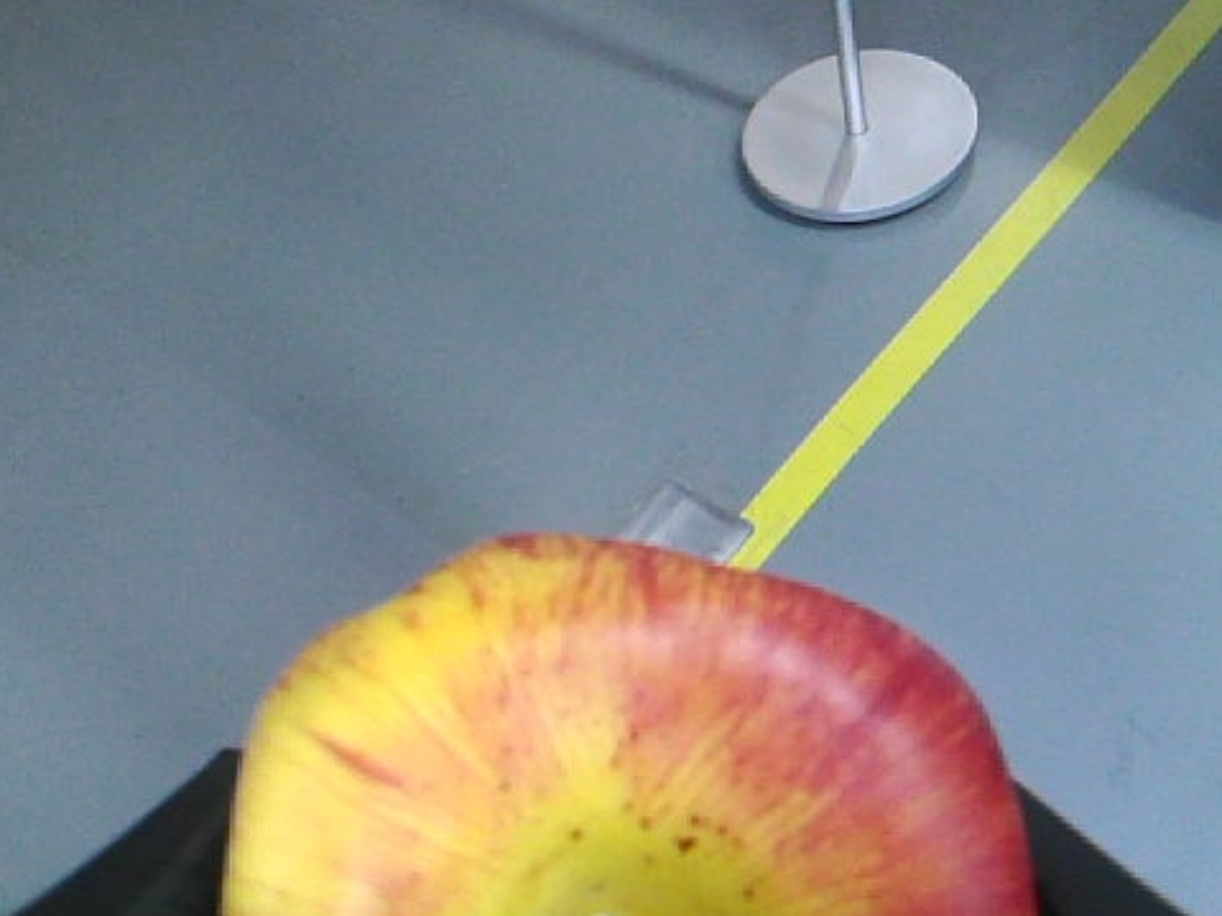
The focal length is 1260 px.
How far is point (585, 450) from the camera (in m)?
1.392
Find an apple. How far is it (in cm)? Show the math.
Location: (631, 866)
Endpoints: (228, 859), (1026, 859)
Apparent size = 1026 - 228 = 798 px
True size ~ 6.1 cm
Distance from the camera = focal length * true size / apparent size = 1260 * 6.1 / 798 = 9.6 cm
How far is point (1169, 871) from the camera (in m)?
1.033
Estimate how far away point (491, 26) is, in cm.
184.8
